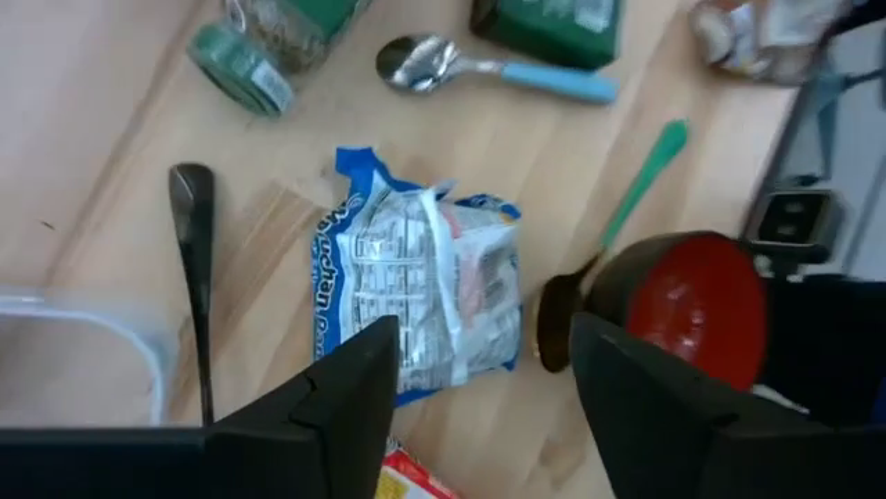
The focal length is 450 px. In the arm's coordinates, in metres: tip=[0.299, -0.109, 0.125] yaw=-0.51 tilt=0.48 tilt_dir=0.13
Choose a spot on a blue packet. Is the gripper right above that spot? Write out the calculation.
Blue packet: pixel (421, 290)
Going straight down, the gripper lands at: (391, 285)
Error right in the image ≈ 0.012 m
Error up in the image ≈ -0.003 m
Image right, in the arm's axes = (cos(yaw), sin(yaw)) = (cos(-0.51), sin(-0.51)) = (0.873, -0.488)
Image up, in the arm's axes = (-sin(yaw), cos(yaw)) = (0.488, 0.873)
Move = error right * image right + error up * image up = 0.012 * (0.873, -0.488) + (-0.003) * (0.488, 0.873) = (0.009, -0.008) m
Target = tip + move = (0.299, -0.109) + (0.009, -0.008) = (0.308, -0.117) m
Distance to move = sqrt(0.009^2 + (-0.008)^2) = 0.012 m
Lined up (within 0.02 m)? 0.012 < 0.02, so yes
